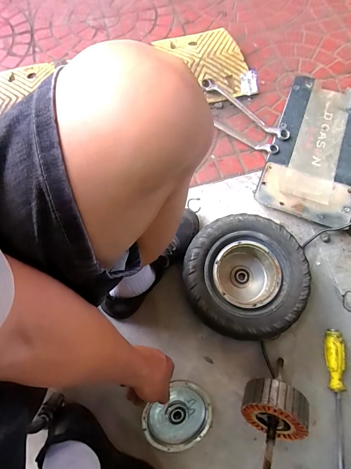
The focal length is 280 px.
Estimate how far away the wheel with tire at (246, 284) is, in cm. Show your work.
Edges: (182, 276), (311, 276)
Real size ≈ 27.4 cm
Apparent size = 311 - 182 = 129 px
Distance from the camera = focal length · real size / apparent size = 280 · 27.4 / 129 = 59.5 cm
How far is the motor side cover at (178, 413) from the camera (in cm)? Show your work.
Edges: (176, 380), (176, 452)
Real size ≈ 13.8 cm
Apparent size = 452 - 380 = 72 px
Distance from the camera = focal length · real size / apparent size = 280 · 13.8 / 72 = 53.7 cm
